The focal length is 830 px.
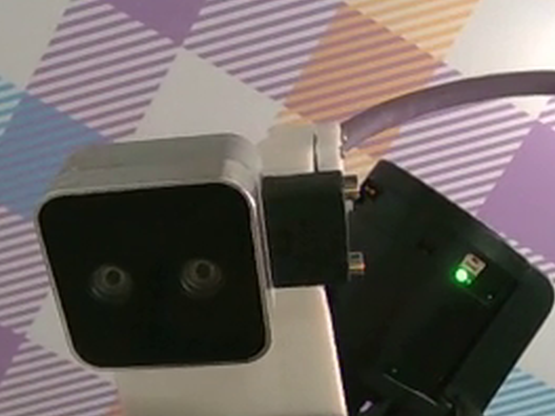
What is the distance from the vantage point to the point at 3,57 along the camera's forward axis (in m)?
0.619

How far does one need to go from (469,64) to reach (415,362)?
435mm

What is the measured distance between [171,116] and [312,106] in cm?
10.7

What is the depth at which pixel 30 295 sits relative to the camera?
650mm

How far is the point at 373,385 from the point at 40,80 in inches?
18.08

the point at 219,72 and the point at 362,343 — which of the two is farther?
the point at 219,72

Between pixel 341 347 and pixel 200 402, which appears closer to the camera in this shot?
pixel 200 402

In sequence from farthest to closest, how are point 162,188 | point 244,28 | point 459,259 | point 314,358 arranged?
point 244,28
point 459,259
point 314,358
point 162,188

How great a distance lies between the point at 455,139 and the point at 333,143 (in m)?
0.478

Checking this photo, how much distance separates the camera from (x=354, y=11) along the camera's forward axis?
2.053 ft

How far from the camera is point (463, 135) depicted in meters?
0.646

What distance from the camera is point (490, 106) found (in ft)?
2.110

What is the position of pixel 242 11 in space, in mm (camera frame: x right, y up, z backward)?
(-26, 145, -622)

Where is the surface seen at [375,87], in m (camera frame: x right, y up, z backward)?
(0.073, 0.091, -0.636)

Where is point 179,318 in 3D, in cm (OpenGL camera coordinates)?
(-1.9, -2.2, -16.2)

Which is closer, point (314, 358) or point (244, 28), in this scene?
point (314, 358)

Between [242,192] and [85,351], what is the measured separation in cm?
4.9

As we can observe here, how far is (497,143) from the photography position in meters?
0.649

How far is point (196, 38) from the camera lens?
62.4cm

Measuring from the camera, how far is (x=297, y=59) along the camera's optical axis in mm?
630

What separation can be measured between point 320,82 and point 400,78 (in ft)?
0.198

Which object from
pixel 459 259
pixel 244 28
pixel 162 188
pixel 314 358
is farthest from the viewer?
pixel 244 28

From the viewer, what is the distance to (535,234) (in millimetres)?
662
